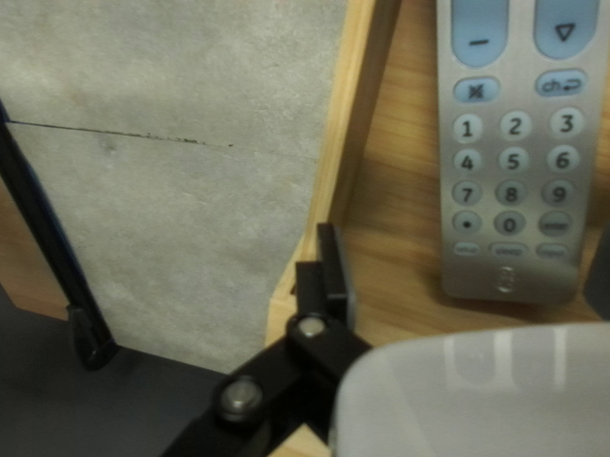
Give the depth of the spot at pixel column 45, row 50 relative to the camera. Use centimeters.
Roughly 34 centimeters.
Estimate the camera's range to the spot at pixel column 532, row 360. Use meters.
The depth is 0.08 meters.
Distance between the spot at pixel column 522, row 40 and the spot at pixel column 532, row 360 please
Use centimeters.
Approximately 11 centimeters.
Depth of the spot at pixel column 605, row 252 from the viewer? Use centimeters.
The depth is 15 centimeters.
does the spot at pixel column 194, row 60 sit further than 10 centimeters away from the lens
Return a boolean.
true
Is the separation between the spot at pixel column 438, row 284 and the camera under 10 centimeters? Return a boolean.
false
